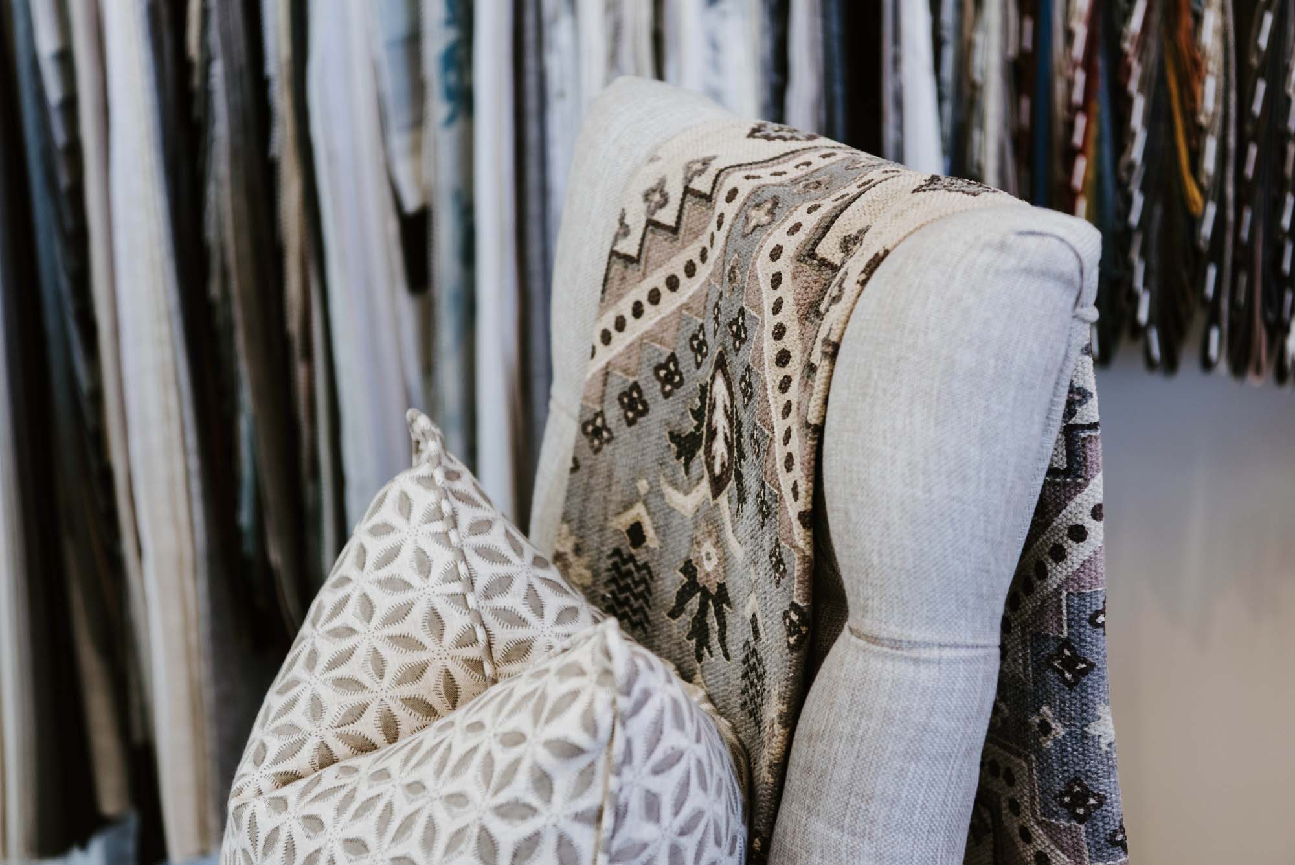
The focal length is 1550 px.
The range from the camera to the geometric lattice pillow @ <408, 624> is 1.3m.
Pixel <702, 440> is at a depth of 1.5m.
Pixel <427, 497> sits 1.3m from the camera.
